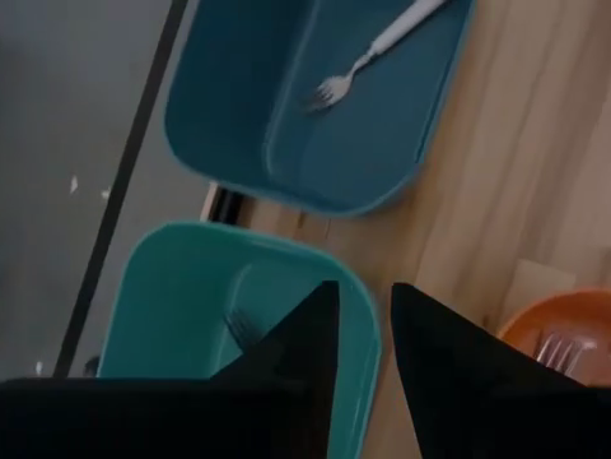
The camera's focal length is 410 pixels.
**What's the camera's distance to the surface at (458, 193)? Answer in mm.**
331

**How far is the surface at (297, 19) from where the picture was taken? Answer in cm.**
38.8

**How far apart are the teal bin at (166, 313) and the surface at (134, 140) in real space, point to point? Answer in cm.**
143.6

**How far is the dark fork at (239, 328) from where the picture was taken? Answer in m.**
0.382

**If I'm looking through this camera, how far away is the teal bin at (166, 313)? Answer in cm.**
33.2

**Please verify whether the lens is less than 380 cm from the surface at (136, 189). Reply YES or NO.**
YES.

